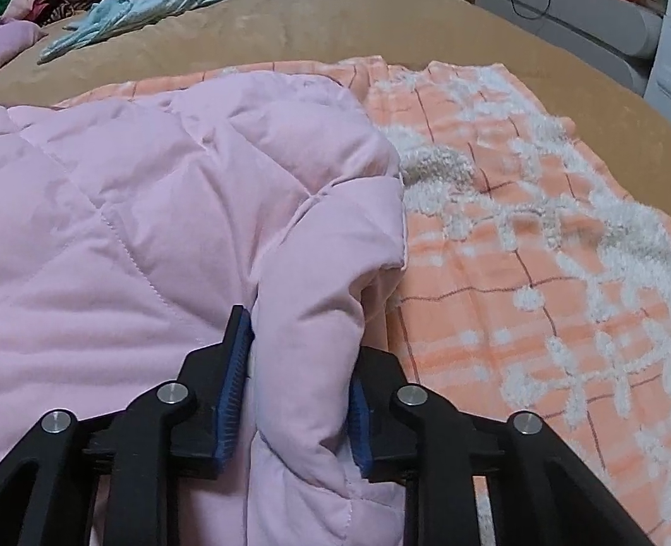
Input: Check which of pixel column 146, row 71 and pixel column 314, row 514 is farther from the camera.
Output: pixel column 146, row 71
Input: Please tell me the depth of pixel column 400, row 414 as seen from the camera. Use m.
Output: 0.077
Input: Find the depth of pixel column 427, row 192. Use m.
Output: 0.239
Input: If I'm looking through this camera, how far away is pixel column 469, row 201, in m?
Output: 0.232
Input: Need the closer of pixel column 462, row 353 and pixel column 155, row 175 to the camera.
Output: pixel column 155, row 175
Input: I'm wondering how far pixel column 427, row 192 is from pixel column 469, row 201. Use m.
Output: 0.028
